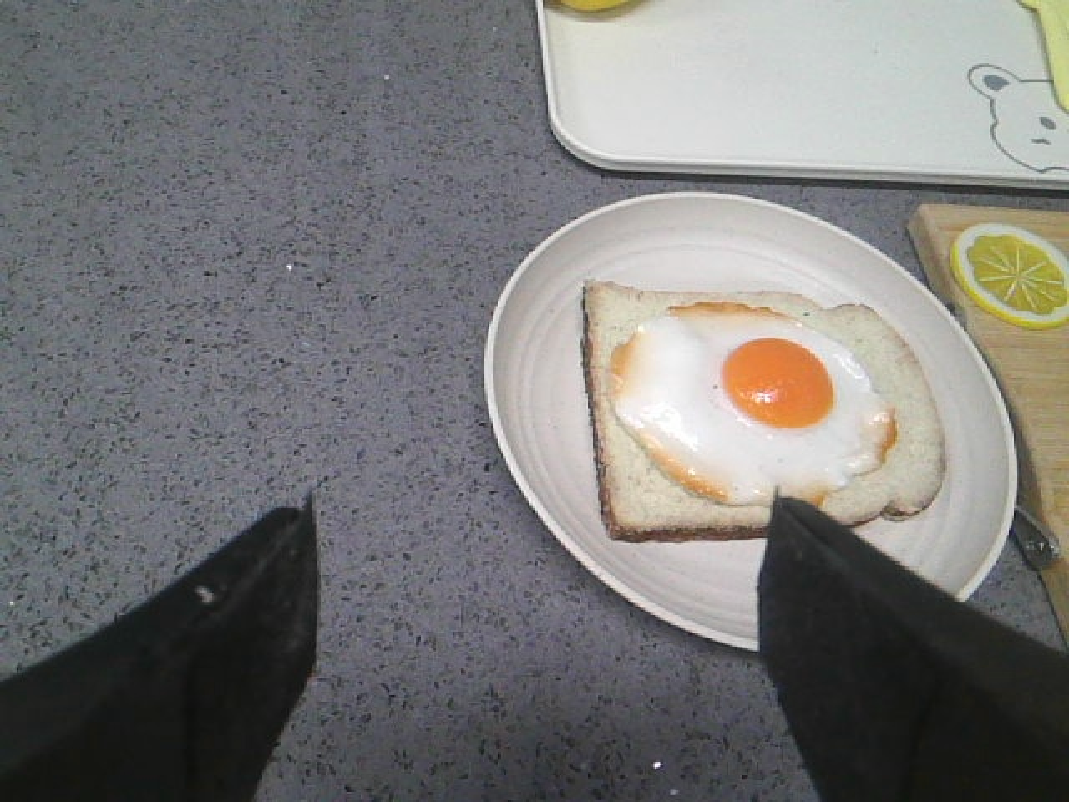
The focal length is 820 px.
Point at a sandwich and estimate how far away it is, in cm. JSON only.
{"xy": [759, 411], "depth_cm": 29.8}
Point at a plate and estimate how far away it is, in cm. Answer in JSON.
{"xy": [552, 401], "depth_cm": 31.7}
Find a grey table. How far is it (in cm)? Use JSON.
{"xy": [249, 251], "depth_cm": 34.5}
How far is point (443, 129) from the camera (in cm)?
40.3
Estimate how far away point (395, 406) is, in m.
0.311
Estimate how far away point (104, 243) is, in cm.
33.8
